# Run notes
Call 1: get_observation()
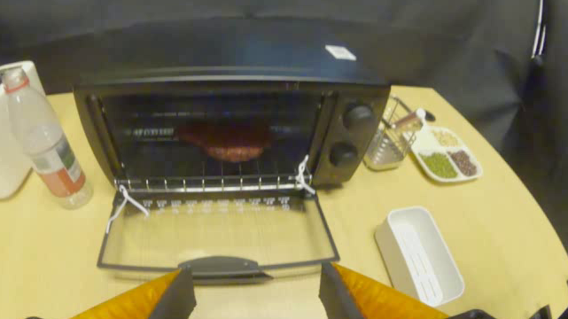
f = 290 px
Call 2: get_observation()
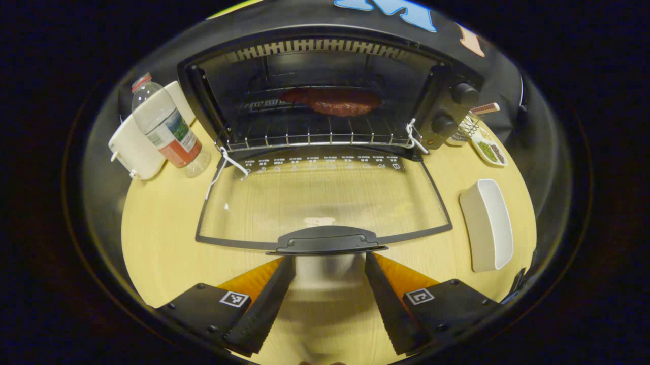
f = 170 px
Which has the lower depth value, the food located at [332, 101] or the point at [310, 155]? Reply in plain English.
The food located at [332, 101] sits closer.
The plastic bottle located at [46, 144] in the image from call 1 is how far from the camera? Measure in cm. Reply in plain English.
Depth: 25.1 cm.
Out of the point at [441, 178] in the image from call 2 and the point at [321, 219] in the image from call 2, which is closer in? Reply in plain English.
The nearer one is the point at [321, 219] in the image from call 2.
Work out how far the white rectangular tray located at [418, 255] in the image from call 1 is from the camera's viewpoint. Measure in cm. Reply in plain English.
That's 34.5 cm.
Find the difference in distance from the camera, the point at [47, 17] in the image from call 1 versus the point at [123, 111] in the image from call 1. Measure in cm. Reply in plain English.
I'd say 8.4 cm.
